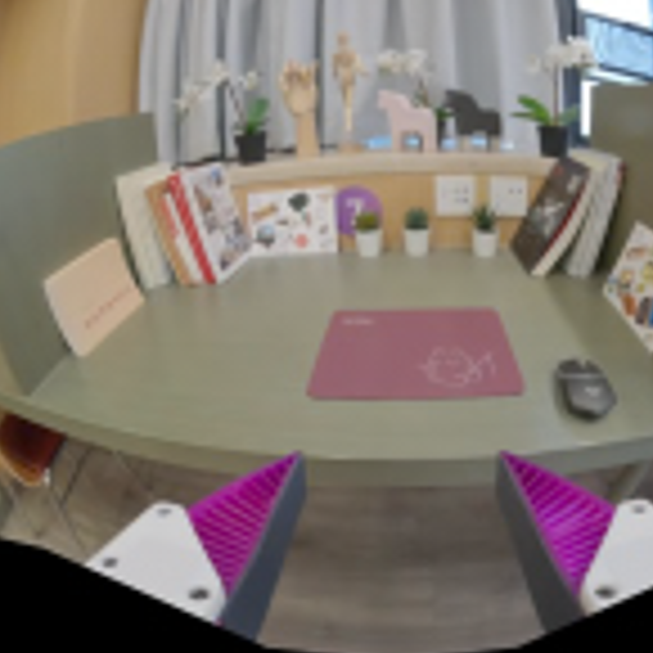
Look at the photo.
### Need the camera-distance difference: the red mouse mat at (421,353) minus the dark mouse at (583,389).
Compared with the dark mouse at (583,389), the red mouse mat at (421,353) is farther from the lens by 15.0 cm.

### Need the camera-distance difference: the point at (182,258) minus the green table at (159,380).
Compared with the green table at (159,380), the point at (182,258) is farther from the lens by 26.8 cm.

### Need the camera-distance difference: the point at (191,105) minus the point at (340,303).
Compared with the point at (340,303), the point at (191,105) is farther from the lens by 15.4 cm.

### Need the camera-distance difference: the point at (105,484) minus the point at (551,20).
Compared with the point at (551,20), the point at (105,484) is farther from the lens by 49.8 cm.

